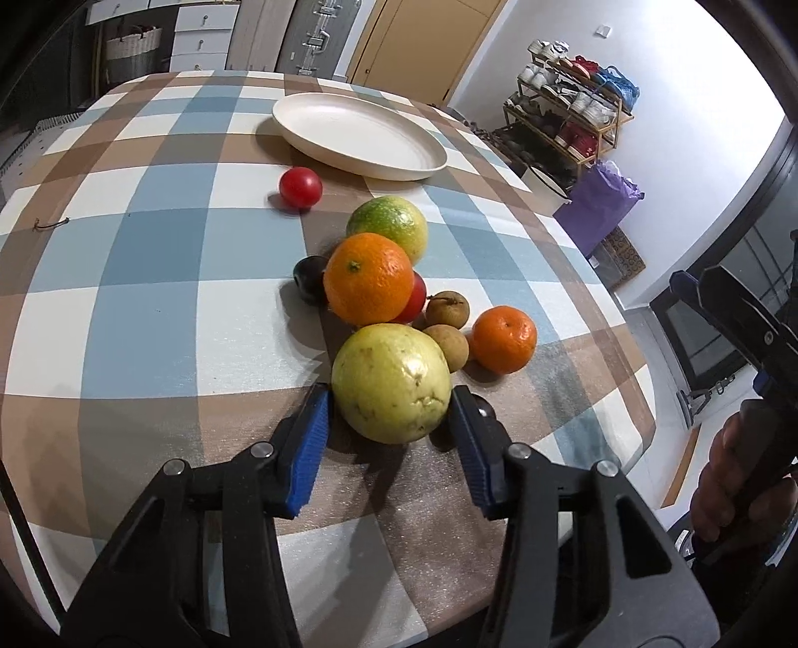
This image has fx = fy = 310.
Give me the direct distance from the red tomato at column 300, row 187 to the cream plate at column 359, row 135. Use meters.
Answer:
0.174
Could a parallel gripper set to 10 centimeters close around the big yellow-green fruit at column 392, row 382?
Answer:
yes
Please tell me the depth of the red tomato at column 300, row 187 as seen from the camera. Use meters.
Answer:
0.186
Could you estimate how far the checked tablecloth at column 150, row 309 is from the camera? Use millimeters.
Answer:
121
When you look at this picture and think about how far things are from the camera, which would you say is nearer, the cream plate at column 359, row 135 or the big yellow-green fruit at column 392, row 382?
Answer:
big yellow-green fruit
